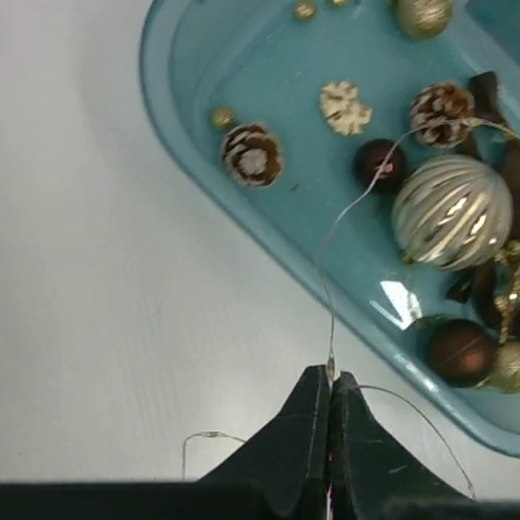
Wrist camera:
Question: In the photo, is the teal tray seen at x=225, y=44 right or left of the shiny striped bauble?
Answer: left

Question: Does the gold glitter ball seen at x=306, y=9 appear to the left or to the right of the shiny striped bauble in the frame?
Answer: left

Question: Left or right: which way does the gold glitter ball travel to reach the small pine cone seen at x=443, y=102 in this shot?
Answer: right

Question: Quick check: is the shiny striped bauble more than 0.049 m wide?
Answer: yes

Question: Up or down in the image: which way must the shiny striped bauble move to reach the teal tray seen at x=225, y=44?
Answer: up

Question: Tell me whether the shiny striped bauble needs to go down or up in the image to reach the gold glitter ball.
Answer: up

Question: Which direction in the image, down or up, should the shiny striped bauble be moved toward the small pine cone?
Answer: up

